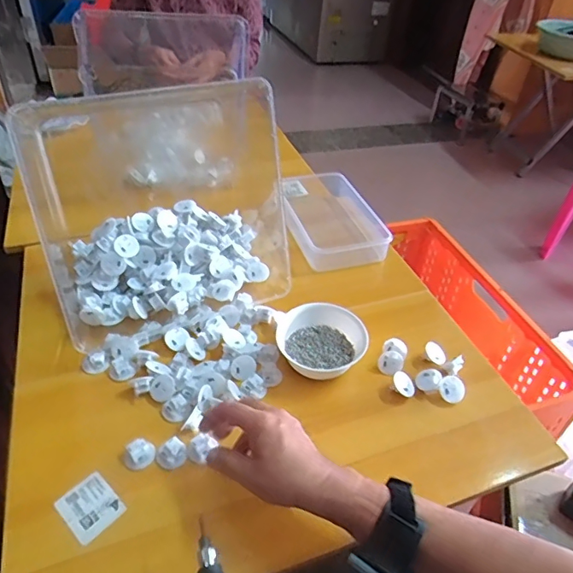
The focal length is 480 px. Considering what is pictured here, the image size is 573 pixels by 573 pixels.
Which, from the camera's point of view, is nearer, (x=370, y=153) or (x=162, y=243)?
(x=162, y=243)

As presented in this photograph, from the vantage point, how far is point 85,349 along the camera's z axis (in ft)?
1.97

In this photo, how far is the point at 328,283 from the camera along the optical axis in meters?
0.80

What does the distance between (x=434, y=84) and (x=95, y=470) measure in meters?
2.43

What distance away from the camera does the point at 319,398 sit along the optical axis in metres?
0.60

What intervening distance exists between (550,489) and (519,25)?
1.70 m

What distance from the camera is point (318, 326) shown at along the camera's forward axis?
662 millimetres

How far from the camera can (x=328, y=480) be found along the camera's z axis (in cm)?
43.3

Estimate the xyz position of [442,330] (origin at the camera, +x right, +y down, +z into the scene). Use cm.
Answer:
(21.8, 6.2, 67.1)

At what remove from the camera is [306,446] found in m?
0.46

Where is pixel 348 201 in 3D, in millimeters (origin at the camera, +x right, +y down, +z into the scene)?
(119, -163, 912)

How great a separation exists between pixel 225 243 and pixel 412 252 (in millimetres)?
706

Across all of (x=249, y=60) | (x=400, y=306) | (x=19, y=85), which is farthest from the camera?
(x=19, y=85)

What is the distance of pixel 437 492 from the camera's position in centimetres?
53.3

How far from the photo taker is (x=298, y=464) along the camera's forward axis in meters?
0.44

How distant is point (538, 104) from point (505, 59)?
0.23 m

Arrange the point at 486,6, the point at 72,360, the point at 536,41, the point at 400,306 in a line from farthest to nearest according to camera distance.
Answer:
the point at 486,6 > the point at 536,41 > the point at 400,306 > the point at 72,360

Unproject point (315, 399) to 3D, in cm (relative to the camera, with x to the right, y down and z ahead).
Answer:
(3.6, 14.0, 60.4)

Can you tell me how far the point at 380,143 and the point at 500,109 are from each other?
499mm

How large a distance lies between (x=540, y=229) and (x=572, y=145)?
0.39 m

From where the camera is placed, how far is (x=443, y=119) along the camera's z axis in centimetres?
209.2

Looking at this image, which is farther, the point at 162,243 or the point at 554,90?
the point at 554,90
